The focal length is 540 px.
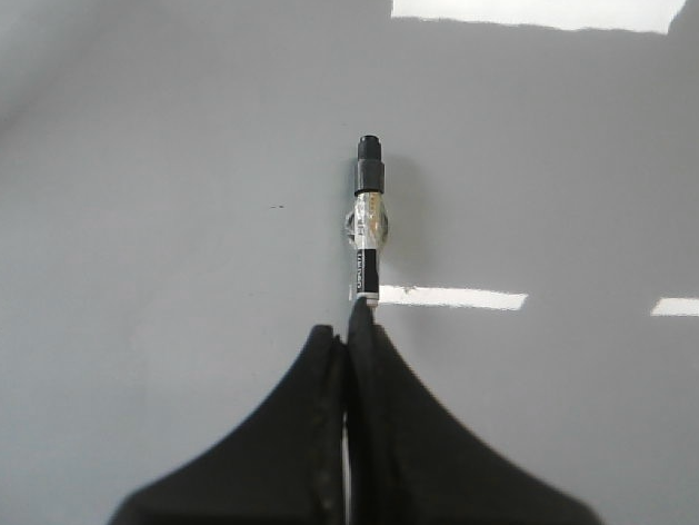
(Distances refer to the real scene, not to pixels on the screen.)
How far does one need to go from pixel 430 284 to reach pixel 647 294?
15.4cm

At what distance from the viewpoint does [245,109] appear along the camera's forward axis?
38.4cm

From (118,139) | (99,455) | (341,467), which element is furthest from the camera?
(118,139)

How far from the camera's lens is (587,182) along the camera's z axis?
39.6 cm

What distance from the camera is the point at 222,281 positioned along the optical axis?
366 mm

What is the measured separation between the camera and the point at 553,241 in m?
0.387

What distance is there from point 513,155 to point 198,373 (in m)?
0.267

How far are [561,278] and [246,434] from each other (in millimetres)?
348

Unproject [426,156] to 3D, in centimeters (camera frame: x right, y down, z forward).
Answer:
(5.5, -7.6, 38.9)

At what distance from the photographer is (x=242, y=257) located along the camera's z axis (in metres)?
0.369

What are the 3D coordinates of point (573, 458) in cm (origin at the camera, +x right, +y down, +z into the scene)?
(14.9, 13.0, 37.0)

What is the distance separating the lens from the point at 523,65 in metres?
0.407

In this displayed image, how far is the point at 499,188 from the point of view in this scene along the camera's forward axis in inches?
15.34

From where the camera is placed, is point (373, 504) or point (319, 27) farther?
point (319, 27)

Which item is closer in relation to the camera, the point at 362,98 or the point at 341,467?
the point at 341,467

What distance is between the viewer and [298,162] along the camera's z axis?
1.251 ft

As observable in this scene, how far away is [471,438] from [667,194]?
0.394 meters

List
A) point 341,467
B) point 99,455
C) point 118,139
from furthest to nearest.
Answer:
point 118,139 > point 99,455 > point 341,467

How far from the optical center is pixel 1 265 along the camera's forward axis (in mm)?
355

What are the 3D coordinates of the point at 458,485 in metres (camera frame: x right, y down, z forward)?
(0.013, 0.026, 0.065)

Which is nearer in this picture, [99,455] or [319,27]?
[99,455]

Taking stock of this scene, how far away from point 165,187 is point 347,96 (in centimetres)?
14.4

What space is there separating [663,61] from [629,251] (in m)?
0.156
